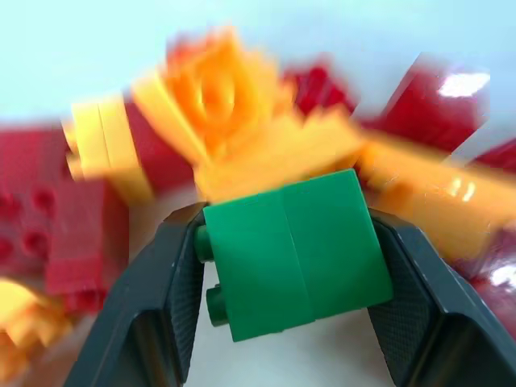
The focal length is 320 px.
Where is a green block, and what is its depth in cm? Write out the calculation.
Position in the image: (296, 246)
Edge pixels: (219, 275), (375, 233)
Size in the image = √((375 − 219)² + (275 − 233)²) = 162 px
Physical size ≈ 3.9 cm
Depth = focal length × physical size ÷ size in the image = 320 × 3.9 ÷ 162 = 7.7 cm
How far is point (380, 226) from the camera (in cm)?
8.2
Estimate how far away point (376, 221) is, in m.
0.086
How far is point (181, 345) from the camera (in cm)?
6.8
